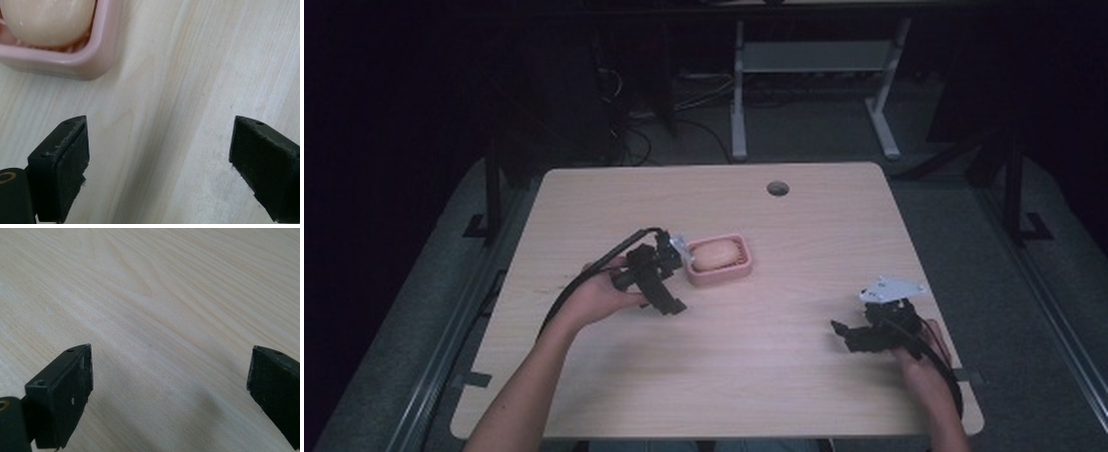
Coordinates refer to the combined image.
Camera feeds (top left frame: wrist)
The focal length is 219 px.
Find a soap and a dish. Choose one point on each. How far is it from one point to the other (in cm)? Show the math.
Soap: at (48, 15), depth ≈ 11.8 cm
Dish: at (78, 64), depth ≈ 12.7 cm
Offset in the image plane ≈ 2.9 cm
Depth offset = 12.7 − 11.8 = 0.9 cm
Total distance = √(offset in the image plane² + depth offset²) = √(2.9² + 0.9²) = 3.0 cm
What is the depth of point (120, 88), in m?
0.158
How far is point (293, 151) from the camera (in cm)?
6.8
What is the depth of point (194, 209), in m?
0.153
